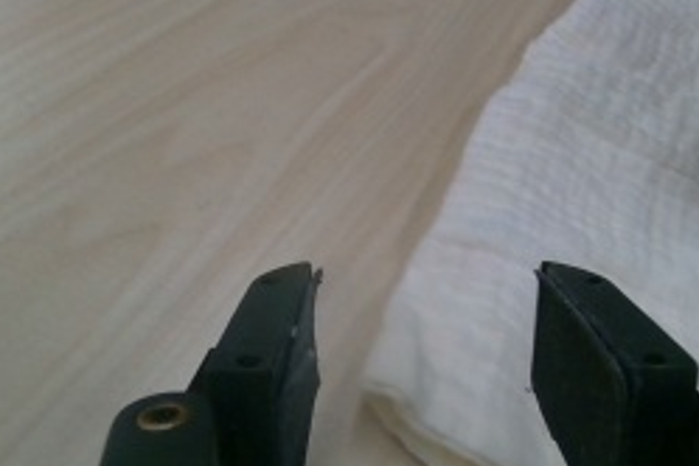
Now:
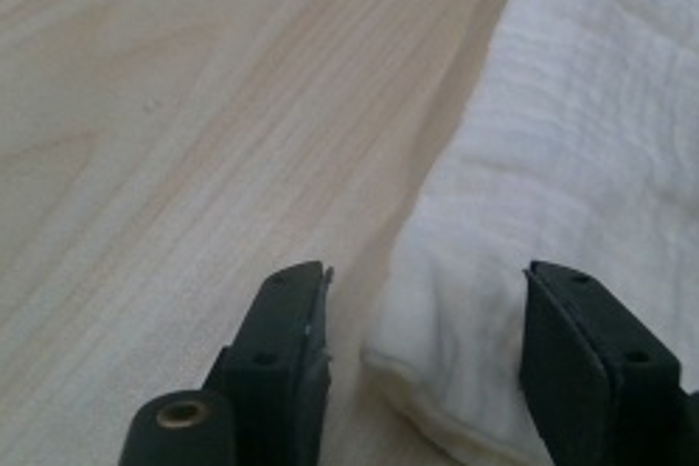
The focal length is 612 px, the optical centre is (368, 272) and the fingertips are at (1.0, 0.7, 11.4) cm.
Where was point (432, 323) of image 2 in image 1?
[414, 355]
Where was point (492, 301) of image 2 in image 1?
[463, 343]
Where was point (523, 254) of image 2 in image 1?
[486, 310]
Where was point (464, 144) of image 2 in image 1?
[441, 228]
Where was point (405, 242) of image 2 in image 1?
[395, 303]
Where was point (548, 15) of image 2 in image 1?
[510, 128]
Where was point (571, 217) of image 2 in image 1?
[524, 282]
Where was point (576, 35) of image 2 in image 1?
[532, 142]
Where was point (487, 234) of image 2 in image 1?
[457, 295]
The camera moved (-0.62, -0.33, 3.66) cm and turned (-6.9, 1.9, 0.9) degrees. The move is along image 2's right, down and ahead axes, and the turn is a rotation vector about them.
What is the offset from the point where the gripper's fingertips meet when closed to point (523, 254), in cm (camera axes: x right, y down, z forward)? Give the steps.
Match in image 1: (486, 310)
Lens distortion: small
With the camera's turn undone = (486, 310) rotated by (6.9, -1.9, -0.9) degrees = (465, 235)
Parallax in x = 465 − 523 = -58 px
Pixels from centre = 465 − 368 = 97 px
Depth = (focal length × move right − pixels from centre × move ahead) ÷ parallax = (612 × (-0.62) − 97 × 3.66) ÷ (-58) = (-379.44 − 355.02) ÷ (-58) = -734.46 ÷ (-58) = 12.7 cm
Right of the camera = (x − centre x) × depth ÷ focal length = (523 − 368) × 12.7 ÷ 612 = 3.2 cm
Down from the camera = (y − centre y) × depth ÷ focal length = (254 − 272) × 12.7 ÷ 612 = -0.4 cm
Offset = (right, down, depth) − fingertips = (3.2, -0.4, 12.7) − (1.0, 0.7, 11.4) = (2.2, -1.1, 1.3) cm
Between the fingers? no
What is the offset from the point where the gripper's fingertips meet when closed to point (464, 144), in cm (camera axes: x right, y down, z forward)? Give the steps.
Match in image 1: (441, 228)
Lens distortion: small
With the camera's turn undone = (441, 228) rotated by (6.9, -1.9, -0.9) degrees = (420, 152)
Parallax in x = 420 − 464 = -44 px
Pixels from centre = 420 − 368 = 52 px
Depth = (focal length × move right − pixels from centre × move ahead) ÷ parallax = (612 × (-0.62) − 52 × 3.66) ÷ (-44) = (-379.44 − 190.32) ÷ (-44) = -569.76 ÷ (-44) = 12.9 cm
Right of the camera = (x − centre x) × depth ÷ focal length = (464 − 368) × 12.9 ÷ 612 = 2.0 cm
Down from the camera = (y − centre y) × depth ÷ focal length = (144 − 272) × 12.9 ÷ 612 = -2.7 cm
Offset = (right, down, depth) − fingertips = (2.0, -2.7, 12.9) − (1.0, 0.7, 11.4) = (1.0, -3.4, 1.5) cm
Between the fingers? no
